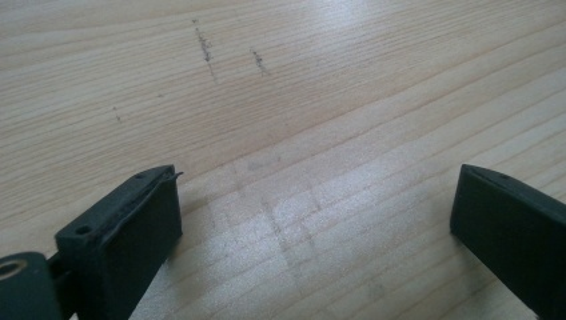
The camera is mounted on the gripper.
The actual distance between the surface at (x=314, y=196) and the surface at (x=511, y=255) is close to 5.6 centimetres.
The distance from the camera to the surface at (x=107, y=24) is 14.1 centimetres.
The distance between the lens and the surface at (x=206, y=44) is 13.5 centimetres.
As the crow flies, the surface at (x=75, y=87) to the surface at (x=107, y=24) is 3.9 centimetres.
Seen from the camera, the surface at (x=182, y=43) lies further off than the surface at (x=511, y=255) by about 6.7 centimetres.
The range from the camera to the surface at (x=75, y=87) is 12.5 centimetres.
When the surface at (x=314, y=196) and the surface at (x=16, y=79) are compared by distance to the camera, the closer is the surface at (x=314, y=196).
